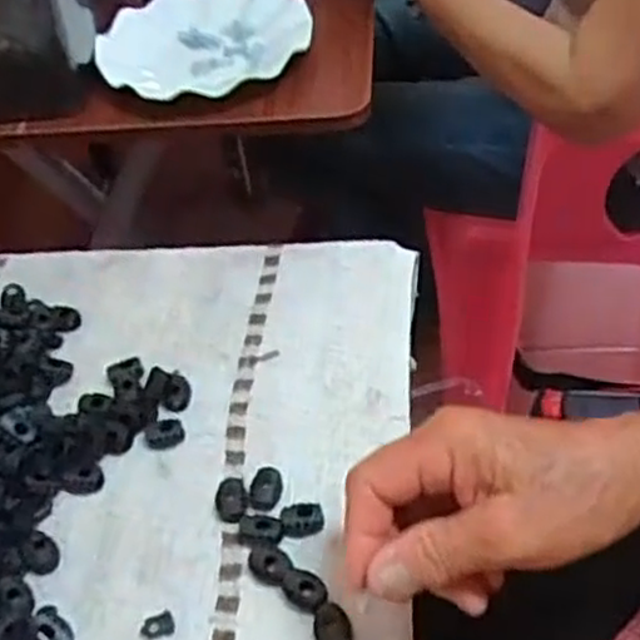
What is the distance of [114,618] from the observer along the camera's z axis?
1.406 feet

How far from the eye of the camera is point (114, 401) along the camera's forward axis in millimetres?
508

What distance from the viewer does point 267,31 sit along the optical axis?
0.723 meters

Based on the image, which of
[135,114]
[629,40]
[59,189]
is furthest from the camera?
[59,189]

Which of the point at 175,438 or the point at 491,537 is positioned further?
the point at 175,438

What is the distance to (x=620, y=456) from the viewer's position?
0.338 m

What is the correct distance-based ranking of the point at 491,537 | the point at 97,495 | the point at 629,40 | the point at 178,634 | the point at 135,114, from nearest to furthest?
1. the point at 491,537
2. the point at 178,634
3. the point at 97,495
4. the point at 629,40
5. the point at 135,114

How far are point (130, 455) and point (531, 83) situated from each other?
38.9 centimetres

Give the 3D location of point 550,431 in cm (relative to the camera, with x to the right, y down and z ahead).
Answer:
(9.2, 4.4, 34.8)

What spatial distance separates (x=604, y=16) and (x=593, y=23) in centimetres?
1.6

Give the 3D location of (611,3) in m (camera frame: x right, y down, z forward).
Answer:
(0.202, -0.220, 0.591)

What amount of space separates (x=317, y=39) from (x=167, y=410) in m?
0.379

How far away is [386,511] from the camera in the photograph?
0.359m

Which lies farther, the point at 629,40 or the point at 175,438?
the point at 629,40

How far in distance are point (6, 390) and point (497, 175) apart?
0.543 m

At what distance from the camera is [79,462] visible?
0.481 meters

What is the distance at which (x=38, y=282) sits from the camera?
591 millimetres

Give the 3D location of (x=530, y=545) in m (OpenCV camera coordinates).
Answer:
(0.080, 0.086, 0.334)

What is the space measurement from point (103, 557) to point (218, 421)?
97mm

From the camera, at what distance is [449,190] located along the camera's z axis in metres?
0.899

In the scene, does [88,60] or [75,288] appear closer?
[75,288]

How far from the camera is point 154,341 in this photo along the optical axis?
0.554 m

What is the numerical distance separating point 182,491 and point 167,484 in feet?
0.035
